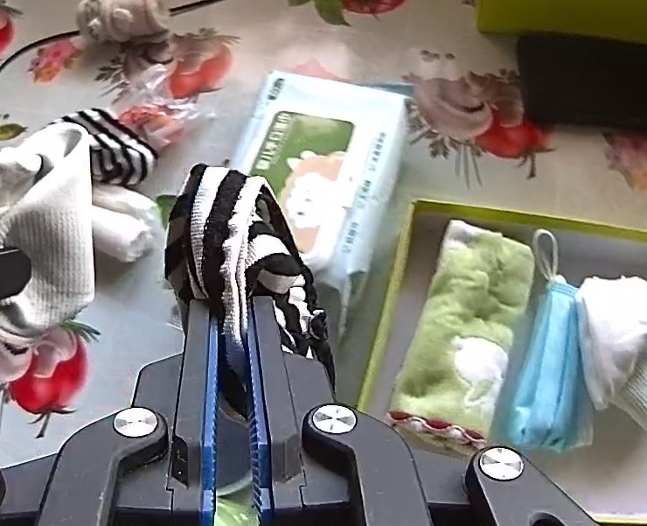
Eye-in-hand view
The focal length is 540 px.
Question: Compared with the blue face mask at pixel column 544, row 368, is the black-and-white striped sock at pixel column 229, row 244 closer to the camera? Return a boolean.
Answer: True

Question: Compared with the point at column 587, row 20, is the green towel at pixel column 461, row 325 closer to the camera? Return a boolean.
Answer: True

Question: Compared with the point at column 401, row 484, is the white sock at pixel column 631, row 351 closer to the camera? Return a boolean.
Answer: False

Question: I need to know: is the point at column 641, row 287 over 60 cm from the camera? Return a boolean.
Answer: False

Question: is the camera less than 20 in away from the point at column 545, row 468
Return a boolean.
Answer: True

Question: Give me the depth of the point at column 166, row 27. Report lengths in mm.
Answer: 412 mm.

